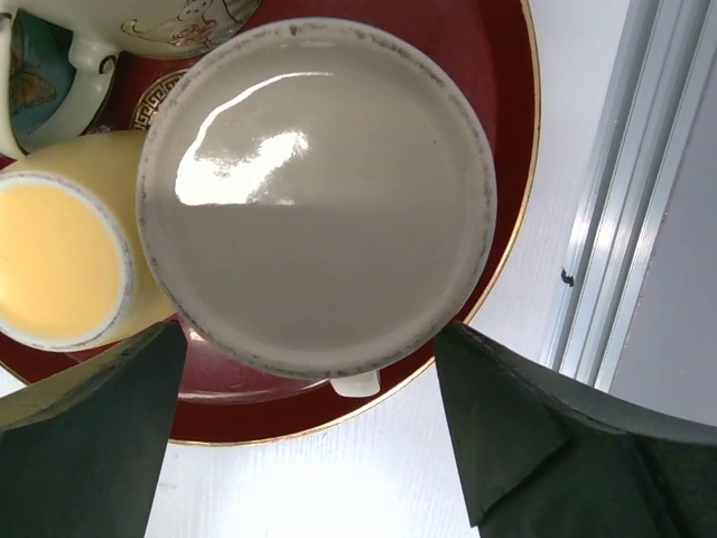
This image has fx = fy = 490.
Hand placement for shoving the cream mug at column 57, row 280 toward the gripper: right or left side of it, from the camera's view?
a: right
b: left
b
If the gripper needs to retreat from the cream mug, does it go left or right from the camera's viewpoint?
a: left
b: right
b
